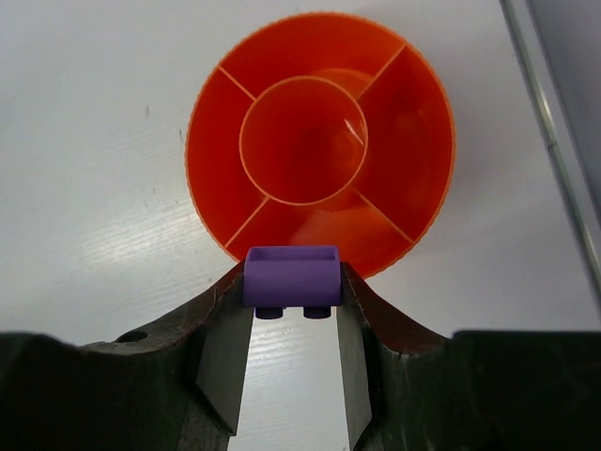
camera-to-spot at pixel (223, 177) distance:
238 mm.
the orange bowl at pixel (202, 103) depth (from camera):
211 mm.
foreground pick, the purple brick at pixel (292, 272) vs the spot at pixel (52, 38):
The purple brick at pixel (292, 272).
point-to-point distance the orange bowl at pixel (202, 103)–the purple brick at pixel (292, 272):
135 mm.
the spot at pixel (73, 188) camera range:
317 mm.
